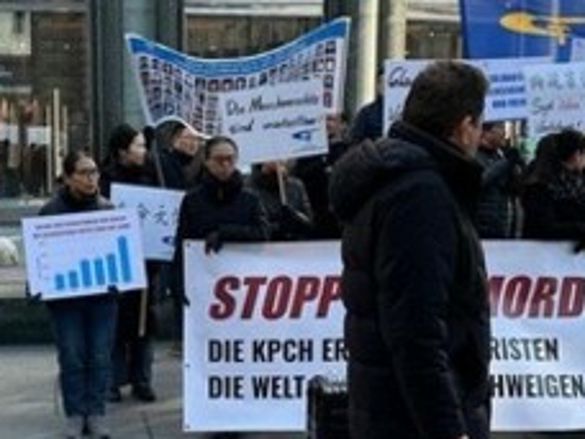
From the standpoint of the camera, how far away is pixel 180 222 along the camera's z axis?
7326 mm

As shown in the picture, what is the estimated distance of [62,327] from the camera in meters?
6.94

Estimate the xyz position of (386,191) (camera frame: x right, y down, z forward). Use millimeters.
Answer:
(268, -79, 3393)

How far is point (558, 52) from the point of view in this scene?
9.90m

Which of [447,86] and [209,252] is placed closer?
[447,86]

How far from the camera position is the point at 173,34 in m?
19.1

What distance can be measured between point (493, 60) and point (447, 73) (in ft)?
18.5

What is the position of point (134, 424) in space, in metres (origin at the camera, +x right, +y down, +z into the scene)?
(-1.02, 1.33, 7.33)

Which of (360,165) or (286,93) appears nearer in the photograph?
(360,165)

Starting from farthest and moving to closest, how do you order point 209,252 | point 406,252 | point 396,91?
point 396,91, point 209,252, point 406,252

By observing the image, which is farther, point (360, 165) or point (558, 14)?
point (558, 14)

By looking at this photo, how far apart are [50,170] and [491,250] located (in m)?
14.0

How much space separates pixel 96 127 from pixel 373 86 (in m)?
4.97

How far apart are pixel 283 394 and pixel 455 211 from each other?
368cm

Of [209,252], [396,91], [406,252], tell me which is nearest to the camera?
[406,252]

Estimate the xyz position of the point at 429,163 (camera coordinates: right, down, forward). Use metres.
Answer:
(0.39, -0.16, 3.41)

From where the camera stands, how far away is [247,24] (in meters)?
20.0

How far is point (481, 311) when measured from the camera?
11.5 ft

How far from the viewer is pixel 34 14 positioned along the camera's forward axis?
1897 cm

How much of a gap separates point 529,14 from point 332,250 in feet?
12.7

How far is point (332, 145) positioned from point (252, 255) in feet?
10.1

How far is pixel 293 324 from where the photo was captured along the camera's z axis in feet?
22.6

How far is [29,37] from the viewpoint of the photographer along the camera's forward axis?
19.1 m
